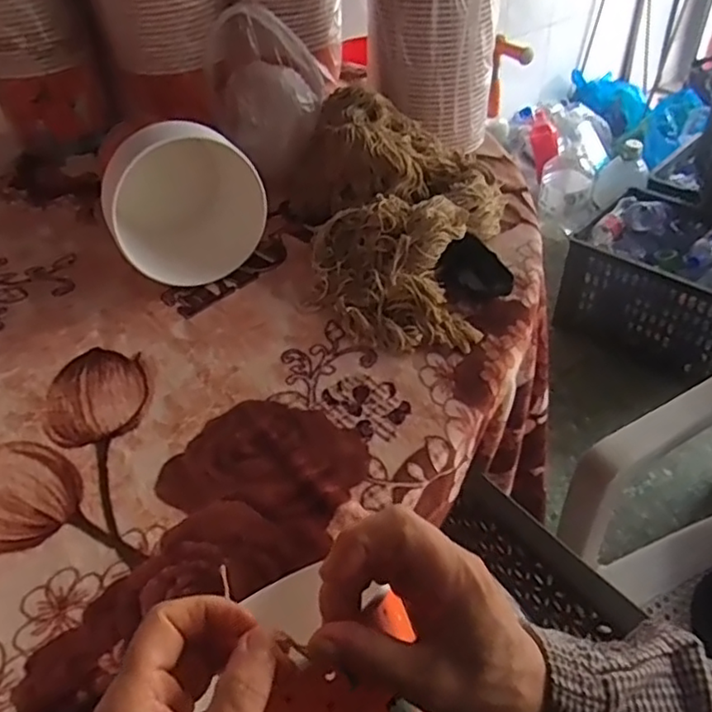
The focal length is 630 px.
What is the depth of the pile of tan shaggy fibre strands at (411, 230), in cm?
73.2
